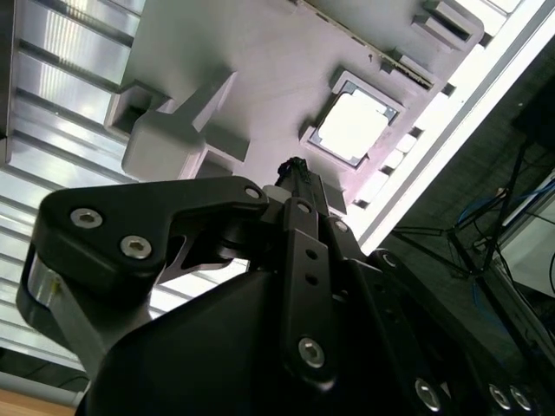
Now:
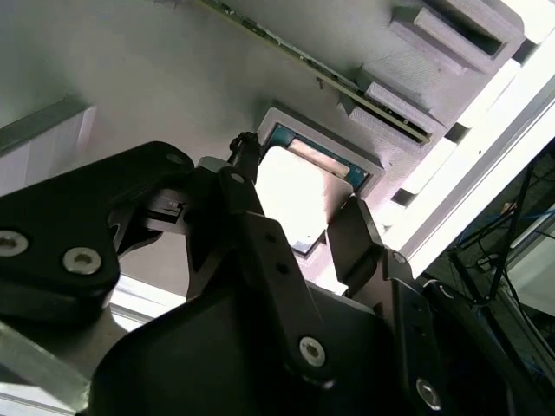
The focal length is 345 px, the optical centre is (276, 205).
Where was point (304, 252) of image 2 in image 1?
[355, 165]
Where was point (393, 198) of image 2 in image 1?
[409, 133]
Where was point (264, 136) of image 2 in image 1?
[338, 89]
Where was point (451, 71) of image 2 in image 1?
[444, 51]
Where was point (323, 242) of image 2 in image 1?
[368, 158]
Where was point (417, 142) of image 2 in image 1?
[426, 89]
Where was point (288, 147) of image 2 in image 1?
[352, 94]
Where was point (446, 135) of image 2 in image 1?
[442, 90]
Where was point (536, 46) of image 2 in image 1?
[492, 37]
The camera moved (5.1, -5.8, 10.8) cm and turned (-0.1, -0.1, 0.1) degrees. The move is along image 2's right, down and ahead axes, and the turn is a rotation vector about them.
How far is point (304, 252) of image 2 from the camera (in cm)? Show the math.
In image 1: (355, 165)
Lens distortion: small
Corrected for the turn = (355, 165) rotated by (0.1, 0.1, -0.1) degrees = (356, 164)
Disparity in y = 164 - 252 = -88 px
Pixels from centre = 164 - 205 = -41 px
Depth = (focal length * move down - pixels from centre * move ahead) / disparity = (345 * (-5.8) - (-41) * 10.8) / (-88) = (-2001 - (-442.8)) / (-88) = -1558.2 / (-88) = 17.7 cm
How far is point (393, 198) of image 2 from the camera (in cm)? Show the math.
In image 1: (409, 133)
Lens distortion: small
Corrected for the turn = (409, 133) rotated by (0.1, 0.1, -0.1) degrees = (410, 132)
Disparity in y = 132 - 198 = -66 px
Pixels from centre = 132 - 205 = -73 px
Depth = (focal length * move down - pixels from centre * move ahead) / disparity = (345 * (-5.8) - (-73) * 10.8) / (-66) = (-2001 - (-788.4)) / (-66) = -1212.6 / (-66) = 18.4 cm
